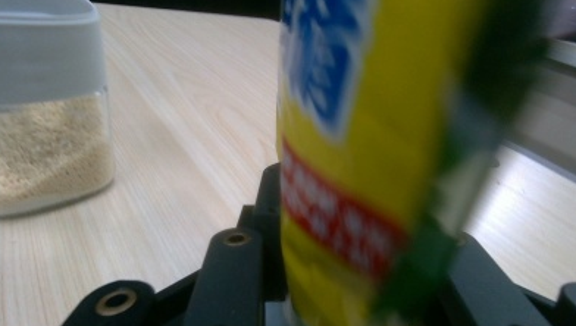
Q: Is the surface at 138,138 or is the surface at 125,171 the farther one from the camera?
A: The surface at 138,138.
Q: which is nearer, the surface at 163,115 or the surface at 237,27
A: The surface at 163,115.
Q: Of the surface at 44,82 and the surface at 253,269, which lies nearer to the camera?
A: The surface at 253,269.
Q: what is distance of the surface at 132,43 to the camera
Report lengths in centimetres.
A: 42.5 cm.
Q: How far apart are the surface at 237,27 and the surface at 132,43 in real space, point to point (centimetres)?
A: 23.3 cm.
